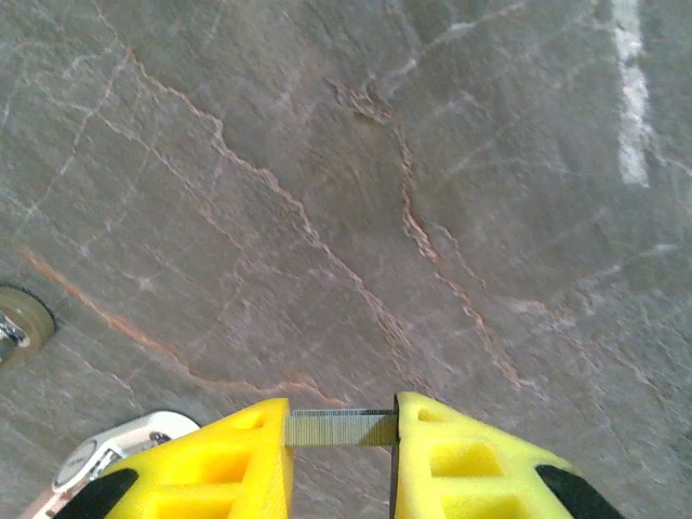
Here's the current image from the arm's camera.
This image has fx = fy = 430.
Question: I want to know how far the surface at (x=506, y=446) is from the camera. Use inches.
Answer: Its depth is about 3 inches.

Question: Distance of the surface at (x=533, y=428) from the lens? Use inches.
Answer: Approximately 6 inches.

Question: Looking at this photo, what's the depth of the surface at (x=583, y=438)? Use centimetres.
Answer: The surface at (x=583, y=438) sits about 15 centimetres away.

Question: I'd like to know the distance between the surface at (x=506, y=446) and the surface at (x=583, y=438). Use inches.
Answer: Straight line: 4 inches.

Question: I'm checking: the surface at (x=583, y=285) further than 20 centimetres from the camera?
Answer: No

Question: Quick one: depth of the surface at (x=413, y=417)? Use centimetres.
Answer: Roughly 8 centimetres.

